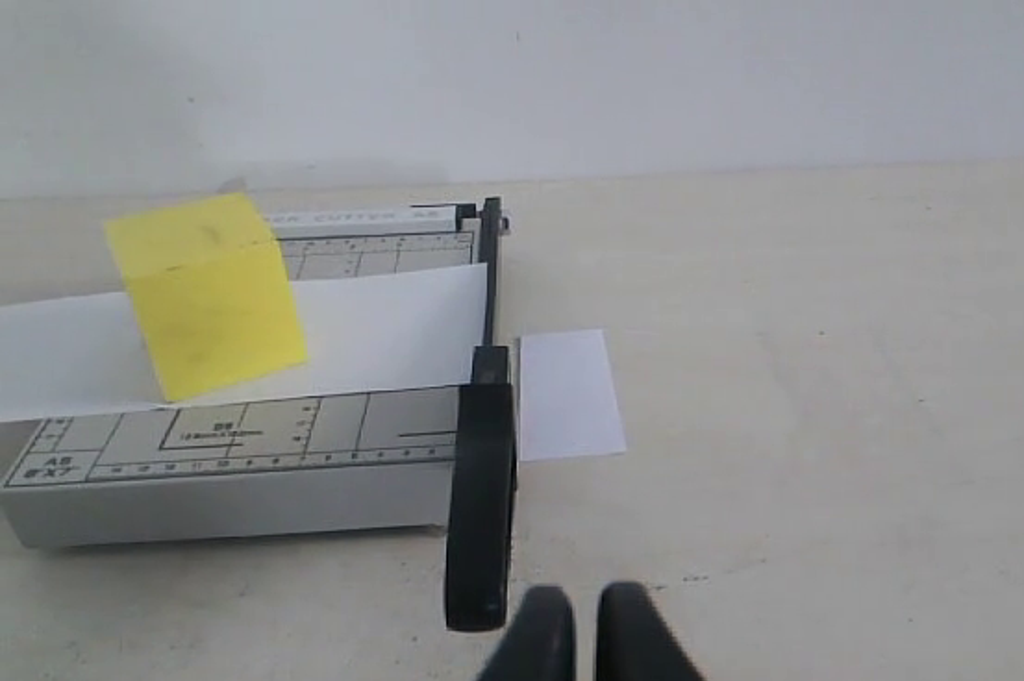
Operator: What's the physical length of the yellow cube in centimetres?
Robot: 8.2
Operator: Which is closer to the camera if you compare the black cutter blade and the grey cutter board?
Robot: black cutter blade
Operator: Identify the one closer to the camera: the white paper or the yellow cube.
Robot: yellow cube
